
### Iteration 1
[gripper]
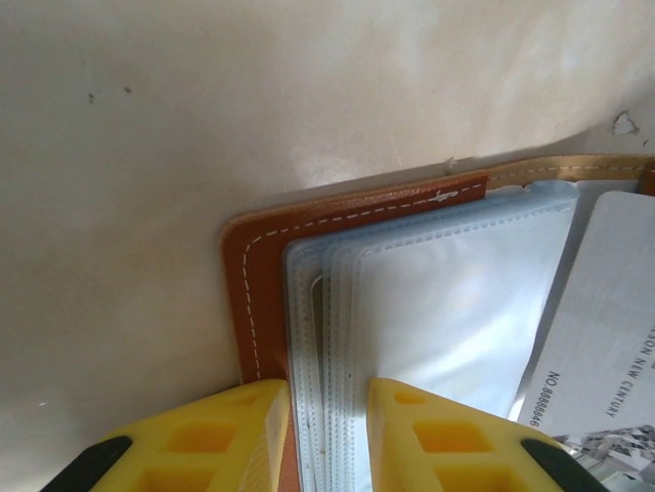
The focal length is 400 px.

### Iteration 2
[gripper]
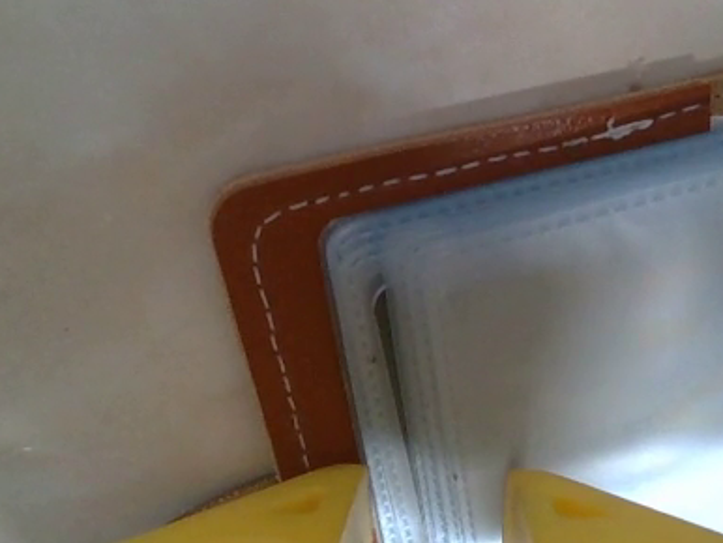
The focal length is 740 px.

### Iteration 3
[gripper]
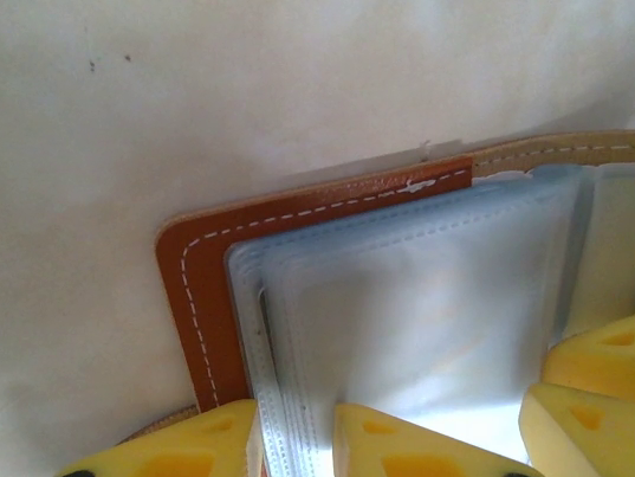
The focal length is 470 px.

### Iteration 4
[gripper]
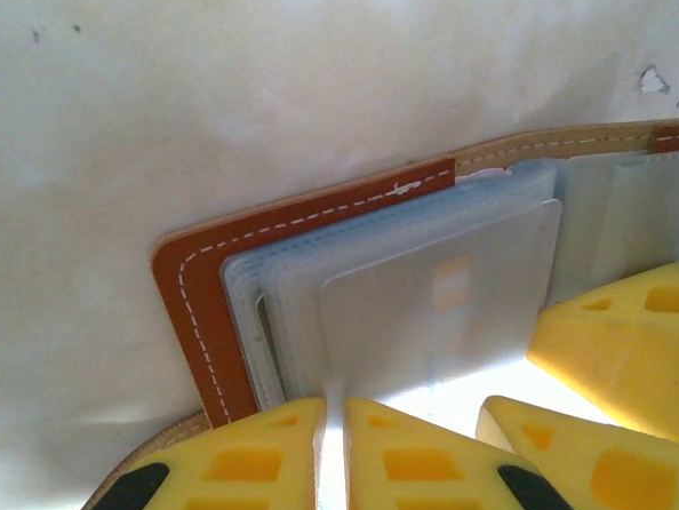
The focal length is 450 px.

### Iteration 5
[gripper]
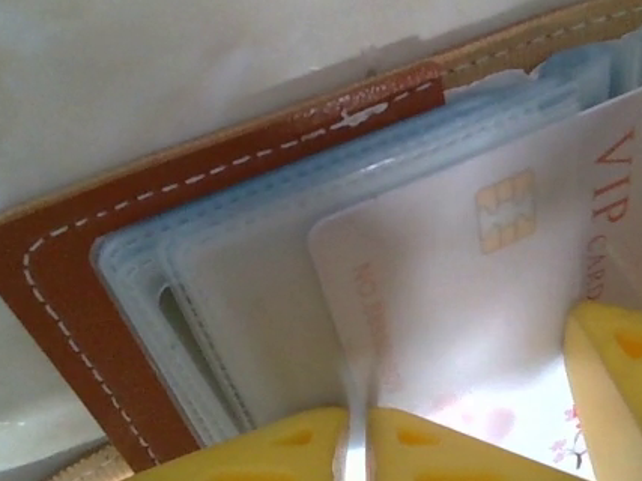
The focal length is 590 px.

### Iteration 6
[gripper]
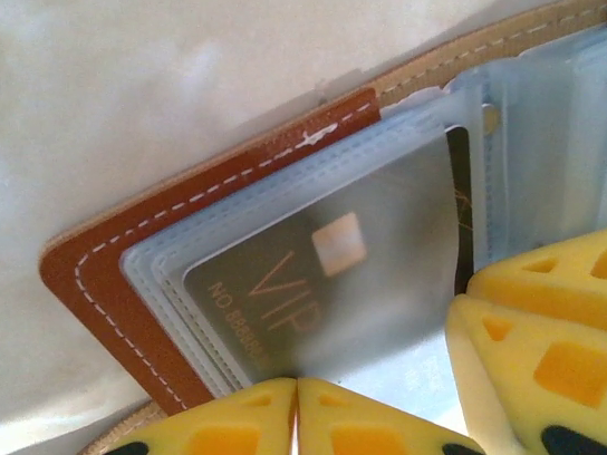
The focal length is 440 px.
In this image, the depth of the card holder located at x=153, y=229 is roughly 6.5 centimetres.
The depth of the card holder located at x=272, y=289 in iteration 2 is 8.0 centimetres.
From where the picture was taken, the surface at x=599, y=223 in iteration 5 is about 8.6 centimetres away.
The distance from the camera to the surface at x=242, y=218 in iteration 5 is 6.9 centimetres.
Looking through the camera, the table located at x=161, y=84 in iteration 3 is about 6.5 centimetres away.
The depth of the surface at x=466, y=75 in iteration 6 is 7.6 centimetres.
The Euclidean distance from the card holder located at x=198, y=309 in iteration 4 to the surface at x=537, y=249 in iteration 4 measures 7.0 centimetres.
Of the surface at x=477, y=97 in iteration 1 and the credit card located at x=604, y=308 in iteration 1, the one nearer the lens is the surface at x=477, y=97 in iteration 1.
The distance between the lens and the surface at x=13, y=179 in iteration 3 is 6.4 centimetres.
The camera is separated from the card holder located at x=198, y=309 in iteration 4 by 7.6 centimetres.
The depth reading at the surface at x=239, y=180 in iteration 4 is 7.3 centimetres.
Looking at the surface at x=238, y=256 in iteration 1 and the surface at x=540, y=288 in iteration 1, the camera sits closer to the surface at x=238, y=256 in iteration 1.
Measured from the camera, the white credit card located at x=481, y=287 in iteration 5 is 8.5 centimetres away.
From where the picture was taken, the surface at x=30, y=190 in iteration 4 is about 6.1 centimetres away.
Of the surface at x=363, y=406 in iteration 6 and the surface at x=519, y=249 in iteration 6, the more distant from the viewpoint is the surface at x=519, y=249 in iteration 6.
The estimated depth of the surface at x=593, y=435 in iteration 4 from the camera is 7.3 centimetres.
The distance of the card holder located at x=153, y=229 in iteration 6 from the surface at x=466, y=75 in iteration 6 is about 5.8 centimetres.
